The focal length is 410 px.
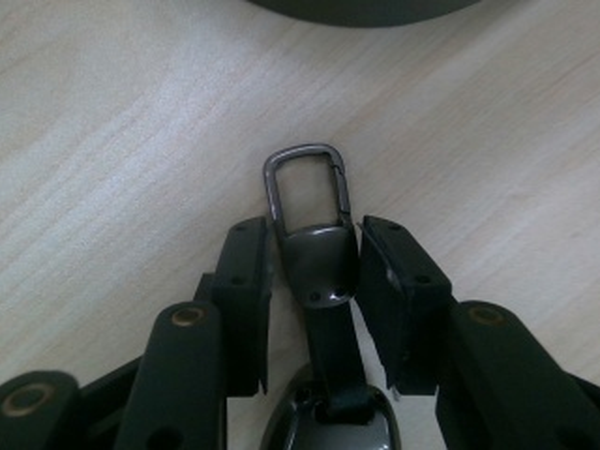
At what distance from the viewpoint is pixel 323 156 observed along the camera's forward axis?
112mm

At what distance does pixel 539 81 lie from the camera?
11.8 centimetres

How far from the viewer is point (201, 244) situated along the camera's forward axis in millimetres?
110

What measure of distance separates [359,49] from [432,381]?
0.271 ft

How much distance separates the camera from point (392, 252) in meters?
0.08

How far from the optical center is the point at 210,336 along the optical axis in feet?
0.21

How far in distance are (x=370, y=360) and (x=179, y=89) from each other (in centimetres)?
8.4

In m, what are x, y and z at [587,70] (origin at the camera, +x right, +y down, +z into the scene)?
(0.081, -0.044, 0.119)

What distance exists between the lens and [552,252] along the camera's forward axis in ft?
0.42

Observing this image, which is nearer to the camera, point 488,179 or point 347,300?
point 347,300

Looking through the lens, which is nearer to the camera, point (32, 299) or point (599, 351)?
point (32, 299)

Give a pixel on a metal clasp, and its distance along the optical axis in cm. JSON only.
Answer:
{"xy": [306, 199], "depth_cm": 11.3}

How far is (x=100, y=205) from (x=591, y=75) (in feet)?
0.46

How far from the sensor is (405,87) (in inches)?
4.42

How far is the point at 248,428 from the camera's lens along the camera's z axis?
114mm

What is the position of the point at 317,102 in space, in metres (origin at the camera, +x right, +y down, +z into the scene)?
(0.005, -0.033, 0.109)

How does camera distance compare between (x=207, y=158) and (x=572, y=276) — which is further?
(x=572, y=276)
